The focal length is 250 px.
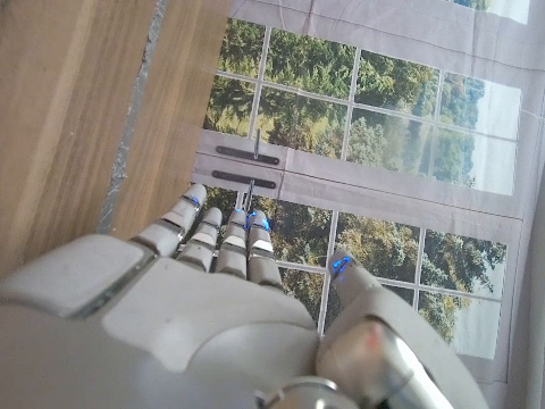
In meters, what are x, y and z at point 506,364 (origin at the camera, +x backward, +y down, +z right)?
(-0.537, 0.318, 0.505)

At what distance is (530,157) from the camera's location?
1.897ft

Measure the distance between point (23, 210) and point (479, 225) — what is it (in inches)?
28.38

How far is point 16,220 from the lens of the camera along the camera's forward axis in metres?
0.13

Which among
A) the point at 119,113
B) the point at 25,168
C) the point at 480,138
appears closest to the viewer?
the point at 25,168

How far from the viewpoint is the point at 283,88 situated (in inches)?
20.96

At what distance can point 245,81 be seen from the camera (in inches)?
20.65

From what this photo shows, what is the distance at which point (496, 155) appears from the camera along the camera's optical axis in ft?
1.87

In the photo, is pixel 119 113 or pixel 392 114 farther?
pixel 392 114

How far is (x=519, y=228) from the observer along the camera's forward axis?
56.1 centimetres

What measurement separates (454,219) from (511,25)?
0.44 m

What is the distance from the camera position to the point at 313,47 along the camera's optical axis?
54.8cm

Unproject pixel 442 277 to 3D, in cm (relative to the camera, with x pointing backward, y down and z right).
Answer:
(-53.8, 14.5, 36.2)

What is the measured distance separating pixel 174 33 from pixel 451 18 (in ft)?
2.07

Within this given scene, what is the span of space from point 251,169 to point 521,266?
62.0 cm

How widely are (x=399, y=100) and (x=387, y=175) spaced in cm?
15.5

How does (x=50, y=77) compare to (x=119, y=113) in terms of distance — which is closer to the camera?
(x=50, y=77)

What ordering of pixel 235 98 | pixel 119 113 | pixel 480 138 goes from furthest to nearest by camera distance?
pixel 480 138
pixel 235 98
pixel 119 113

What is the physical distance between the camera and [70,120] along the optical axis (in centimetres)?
15.5

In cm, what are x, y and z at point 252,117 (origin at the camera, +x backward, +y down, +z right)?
(-51.8, -16.1, -4.0)

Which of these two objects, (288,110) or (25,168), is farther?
(288,110)

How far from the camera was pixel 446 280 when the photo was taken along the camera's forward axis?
0.54 meters

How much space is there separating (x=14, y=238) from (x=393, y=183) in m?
0.57
